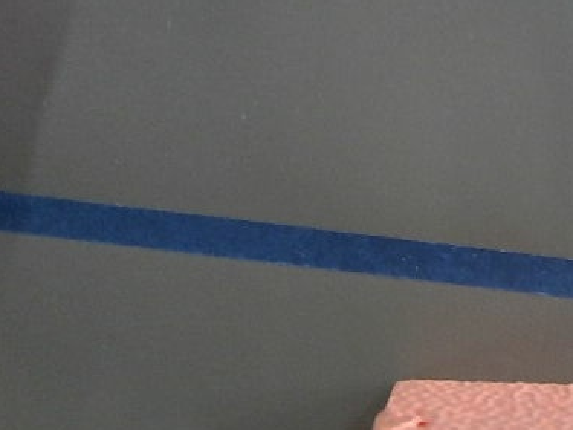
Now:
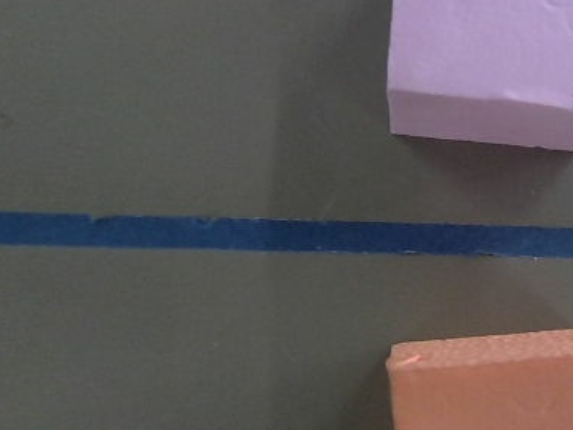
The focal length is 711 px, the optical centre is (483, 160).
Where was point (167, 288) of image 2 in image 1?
out of view
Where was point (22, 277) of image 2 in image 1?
out of view
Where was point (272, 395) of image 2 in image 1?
out of view
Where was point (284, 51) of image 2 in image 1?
out of view
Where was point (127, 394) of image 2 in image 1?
out of view
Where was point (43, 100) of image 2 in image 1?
out of view
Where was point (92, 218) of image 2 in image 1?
out of view
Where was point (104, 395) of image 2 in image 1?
out of view
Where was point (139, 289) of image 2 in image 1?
out of view
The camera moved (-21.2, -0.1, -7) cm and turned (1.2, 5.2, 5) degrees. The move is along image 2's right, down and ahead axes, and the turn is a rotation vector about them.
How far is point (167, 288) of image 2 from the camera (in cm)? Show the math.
In image 1: out of view, so can't triangulate
Estimated depth ≈ 21.1 cm
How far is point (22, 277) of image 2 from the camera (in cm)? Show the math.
In image 1: out of view, so can't triangulate
Estimated depth ≈ 20.7 cm
